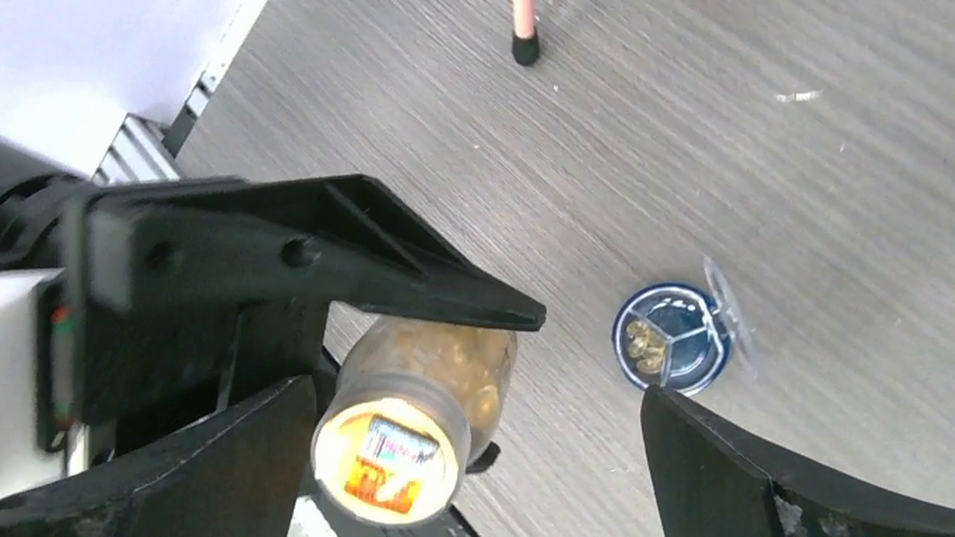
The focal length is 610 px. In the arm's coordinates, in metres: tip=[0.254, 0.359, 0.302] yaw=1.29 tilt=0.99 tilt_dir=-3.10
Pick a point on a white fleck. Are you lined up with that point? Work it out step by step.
White fleck: at (800, 97)
Where the gripper would land if it went straight down: (663, 364)
Offset right in the image ≈ 0.084 m
Offset up in the image ≈ 0.167 m
Image right, in the arm's axes = (cos(yaw), sin(yaw)) = (cos(1.29), sin(1.29)) = (0.277, 0.961)
Image up, in the arm's axes = (-sin(yaw), cos(yaw)) = (-0.961, 0.277)
Move = offset right × image right + offset up × image up = 0.084 × (0.277, 0.961) + 0.167 × (-0.961, 0.277) = (-0.137, 0.127) m
Target = tip + move = (0.254, 0.359) + (-0.137, 0.127) = (0.117, 0.486) m
Distance to move = √((-0.137)² + 0.127²) = 0.187 m
Lined up (within 0.02 m)? 0.187 ≥ 0.02, so no
